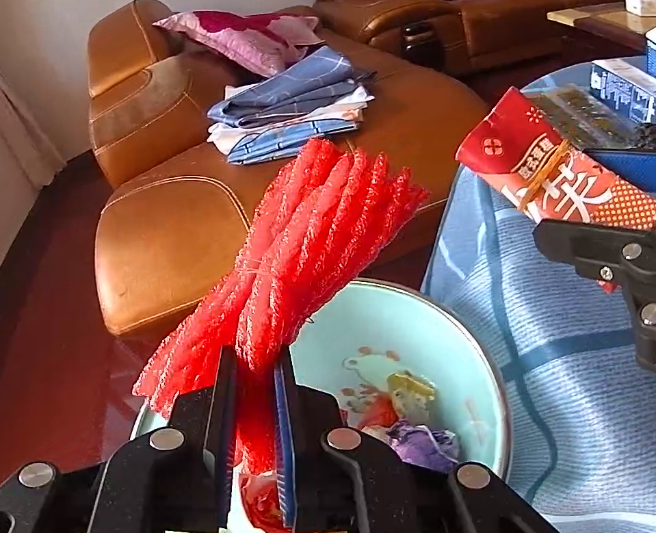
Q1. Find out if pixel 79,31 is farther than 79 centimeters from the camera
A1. Yes

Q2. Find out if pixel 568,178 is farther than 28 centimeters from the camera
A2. No

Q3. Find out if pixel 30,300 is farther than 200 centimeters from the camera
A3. No

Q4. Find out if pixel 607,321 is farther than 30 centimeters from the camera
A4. No

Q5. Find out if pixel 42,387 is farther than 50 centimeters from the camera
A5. Yes

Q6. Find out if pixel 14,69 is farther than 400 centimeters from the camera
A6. No

